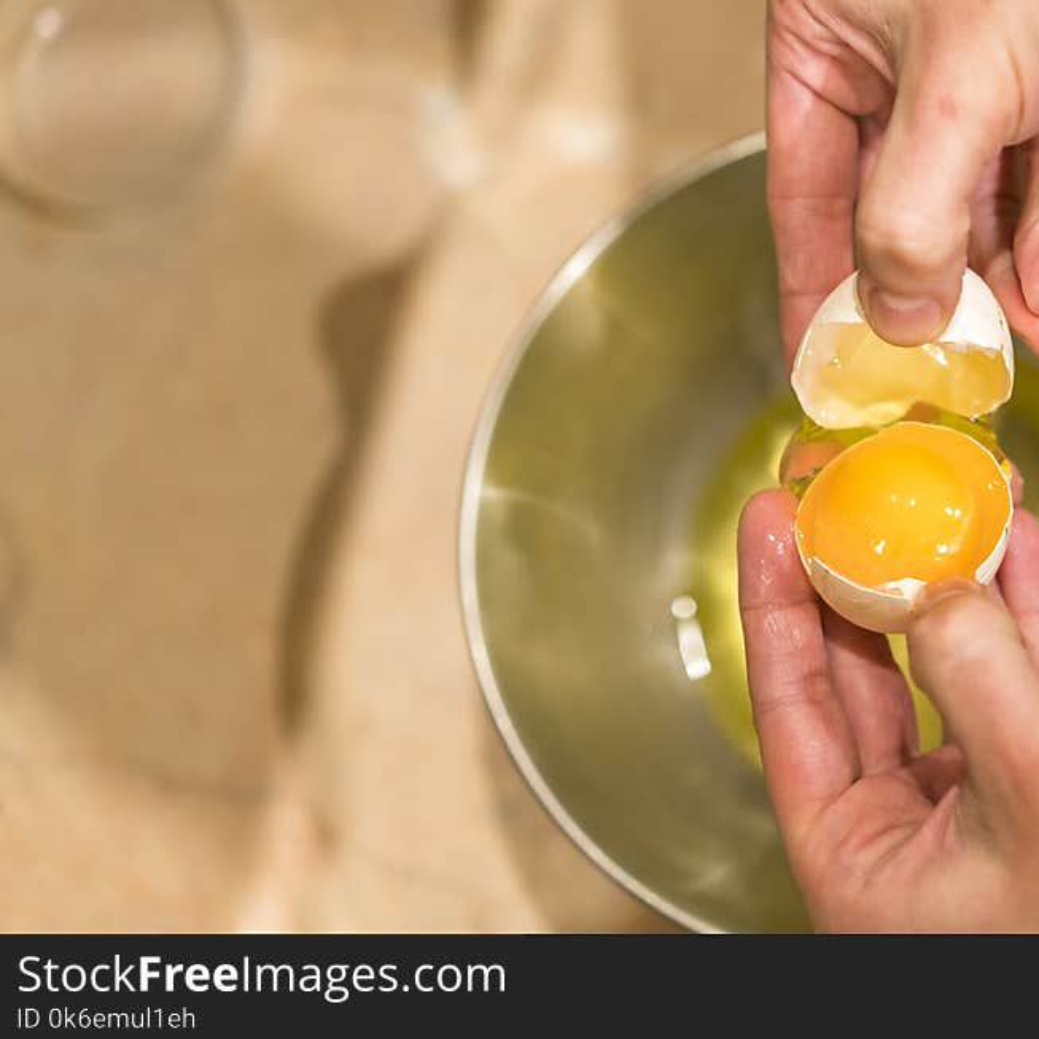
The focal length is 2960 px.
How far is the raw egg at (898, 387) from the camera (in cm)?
63.6
